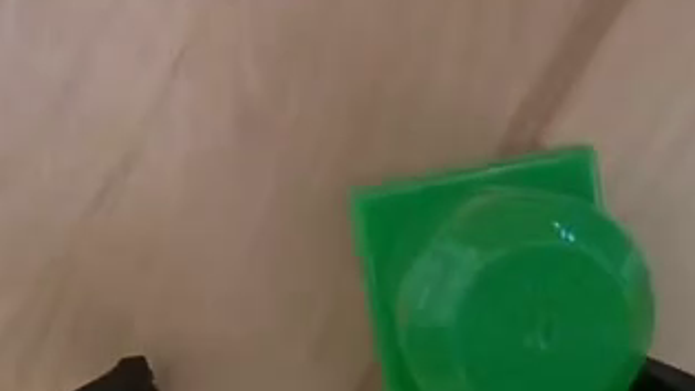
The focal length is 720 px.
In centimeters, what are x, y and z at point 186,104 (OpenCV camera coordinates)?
(-2.4, -1.3, 10.5)

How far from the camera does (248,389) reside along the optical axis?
0.357 ft

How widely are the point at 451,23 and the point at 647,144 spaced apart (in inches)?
1.35

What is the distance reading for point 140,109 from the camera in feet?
0.343

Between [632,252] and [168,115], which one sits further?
[168,115]

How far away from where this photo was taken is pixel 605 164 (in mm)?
109

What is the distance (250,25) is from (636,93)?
0.057m

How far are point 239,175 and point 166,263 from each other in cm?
1.7

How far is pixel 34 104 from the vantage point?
0.104 metres

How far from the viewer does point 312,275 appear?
108 mm

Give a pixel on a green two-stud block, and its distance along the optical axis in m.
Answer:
(521,376), 0.074 m

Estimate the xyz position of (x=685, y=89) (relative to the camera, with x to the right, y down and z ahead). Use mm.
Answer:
(49, -15, 108)

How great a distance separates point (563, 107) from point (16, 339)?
0.294 feet

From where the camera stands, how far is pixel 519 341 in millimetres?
74

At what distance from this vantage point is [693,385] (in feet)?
0.299

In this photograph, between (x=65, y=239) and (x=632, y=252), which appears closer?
(x=632, y=252)

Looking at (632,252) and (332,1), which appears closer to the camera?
(632,252)

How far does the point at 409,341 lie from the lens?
0.079 meters
